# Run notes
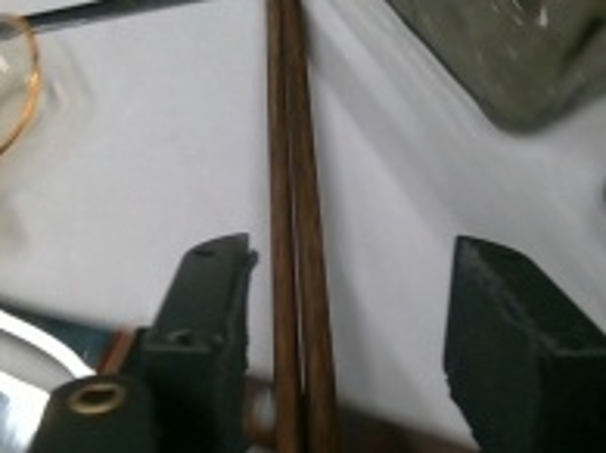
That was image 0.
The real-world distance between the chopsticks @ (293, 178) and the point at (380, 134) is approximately 2.6 cm.
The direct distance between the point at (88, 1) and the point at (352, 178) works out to 9.8 cm.
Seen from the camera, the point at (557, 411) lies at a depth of 6.9 cm.
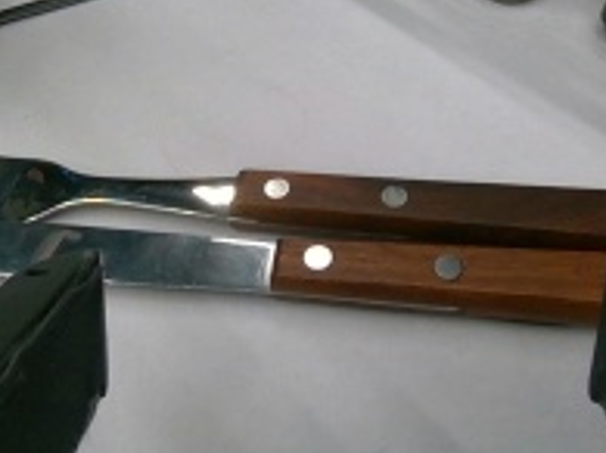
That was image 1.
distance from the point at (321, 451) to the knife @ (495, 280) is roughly 4.9 cm
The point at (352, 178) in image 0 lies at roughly 16.7 cm from the camera.
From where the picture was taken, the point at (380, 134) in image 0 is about 17.3 cm away.
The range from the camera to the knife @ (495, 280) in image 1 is 13.8 cm.
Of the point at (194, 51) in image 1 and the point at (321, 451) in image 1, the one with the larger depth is the point at (194, 51) in image 1.
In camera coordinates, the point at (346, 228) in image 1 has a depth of 15.1 cm.
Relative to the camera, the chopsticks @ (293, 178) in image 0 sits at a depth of 16.5 cm.
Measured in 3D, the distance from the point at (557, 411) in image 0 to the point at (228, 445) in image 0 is 3.5 cm.
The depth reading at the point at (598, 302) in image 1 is 13.5 cm.
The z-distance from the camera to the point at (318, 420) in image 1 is 13.0 cm.
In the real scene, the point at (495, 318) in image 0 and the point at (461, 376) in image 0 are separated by 1.4 cm, point to point.
